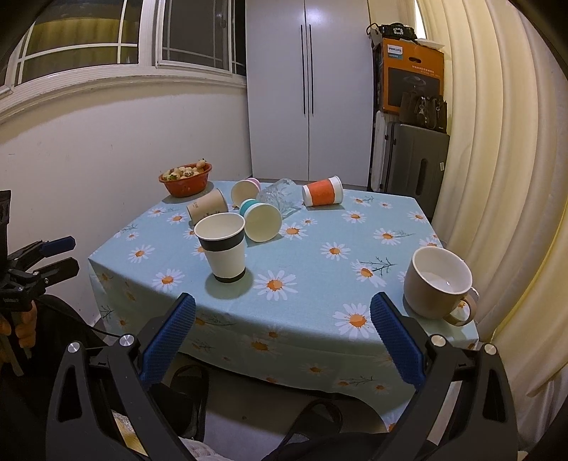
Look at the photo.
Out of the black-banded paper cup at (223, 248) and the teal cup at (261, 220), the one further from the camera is the teal cup.
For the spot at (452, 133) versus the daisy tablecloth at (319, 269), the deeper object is the spot at (452, 133).
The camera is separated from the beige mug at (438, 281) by 274 mm.
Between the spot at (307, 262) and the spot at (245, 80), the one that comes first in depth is the spot at (307, 262).
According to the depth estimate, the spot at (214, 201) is 476 mm from the camera.
